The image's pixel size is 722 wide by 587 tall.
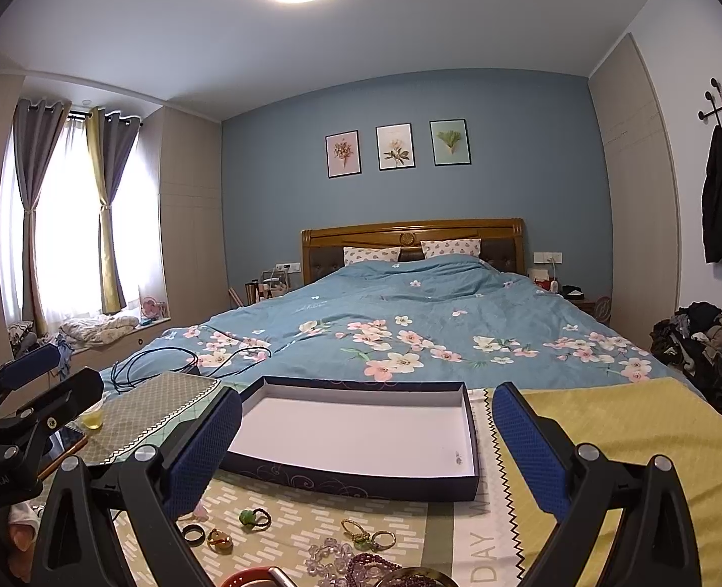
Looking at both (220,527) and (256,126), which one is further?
(256,126)

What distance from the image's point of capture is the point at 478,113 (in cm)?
210.6

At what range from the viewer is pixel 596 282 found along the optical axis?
80.44 inches

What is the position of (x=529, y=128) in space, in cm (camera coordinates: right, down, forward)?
(137.7, -136.7, 200.4)

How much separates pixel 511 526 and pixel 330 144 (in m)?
2.79

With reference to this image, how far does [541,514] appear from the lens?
0.17 metres

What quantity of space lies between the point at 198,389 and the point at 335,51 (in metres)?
2.42

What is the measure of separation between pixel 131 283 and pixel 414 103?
2.91 meters

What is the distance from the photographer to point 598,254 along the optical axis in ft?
6.57

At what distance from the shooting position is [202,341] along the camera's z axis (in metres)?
1.06

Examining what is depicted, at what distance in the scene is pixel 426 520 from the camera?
0.659ft

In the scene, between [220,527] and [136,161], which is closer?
[220,527]

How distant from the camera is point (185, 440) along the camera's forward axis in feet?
0.24

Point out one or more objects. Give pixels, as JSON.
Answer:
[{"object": "purple bead bracelet", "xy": [377, 572]}, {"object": "small cup", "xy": [93, 418]}, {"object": "phone", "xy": [69, 441]}]

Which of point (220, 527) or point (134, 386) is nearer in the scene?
point (220, 527)

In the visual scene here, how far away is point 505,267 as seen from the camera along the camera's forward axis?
213.4cm

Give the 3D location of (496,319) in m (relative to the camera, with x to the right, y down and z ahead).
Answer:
(0.513, 0.097, 1.096)

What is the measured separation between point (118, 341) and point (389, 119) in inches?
109.07
